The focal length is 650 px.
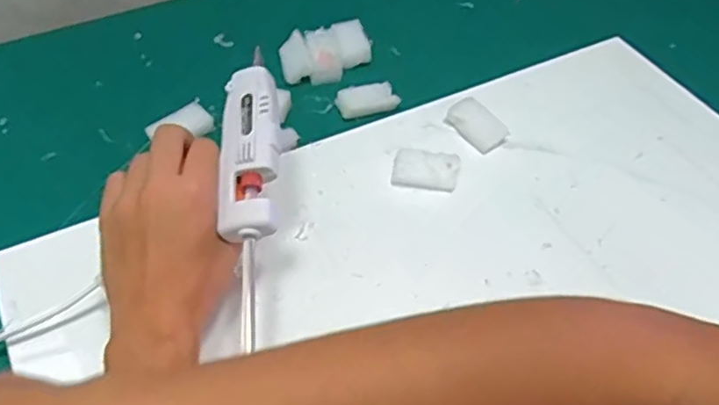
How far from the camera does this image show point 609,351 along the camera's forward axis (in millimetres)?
261

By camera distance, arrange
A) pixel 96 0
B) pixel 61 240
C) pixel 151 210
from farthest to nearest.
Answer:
pixel 96 0, pixel 61 240, pixel 151 210

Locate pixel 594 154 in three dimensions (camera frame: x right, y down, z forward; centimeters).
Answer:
(19.5, -4.0, 54.9)

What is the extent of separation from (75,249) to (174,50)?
0.270 metres

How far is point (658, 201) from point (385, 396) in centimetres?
36.2

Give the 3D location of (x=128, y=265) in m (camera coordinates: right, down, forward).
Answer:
(-0.131, 0.036, 0.366)

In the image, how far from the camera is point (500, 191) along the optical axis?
52.4 cm

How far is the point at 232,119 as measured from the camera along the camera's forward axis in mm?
410

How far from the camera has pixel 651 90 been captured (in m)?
0.608

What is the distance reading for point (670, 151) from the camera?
0.556m

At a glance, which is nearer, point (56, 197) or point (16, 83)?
point (56, 197)

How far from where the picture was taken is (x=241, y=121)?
16.00 inches

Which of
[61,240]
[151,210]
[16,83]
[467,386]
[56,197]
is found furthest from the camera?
[16,83]

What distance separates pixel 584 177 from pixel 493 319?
0.292 metres

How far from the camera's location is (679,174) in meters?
0.539

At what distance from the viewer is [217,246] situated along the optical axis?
0.383 m

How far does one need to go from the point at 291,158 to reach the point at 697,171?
0.332 m

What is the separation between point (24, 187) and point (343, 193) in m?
0.258

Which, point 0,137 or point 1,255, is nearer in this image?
point 1,255

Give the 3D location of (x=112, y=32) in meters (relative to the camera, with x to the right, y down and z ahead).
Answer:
(-0.253, -0.174, 0.663)

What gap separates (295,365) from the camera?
263 millimetres

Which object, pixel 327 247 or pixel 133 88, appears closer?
pixel 327 247

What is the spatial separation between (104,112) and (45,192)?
9.9 cm
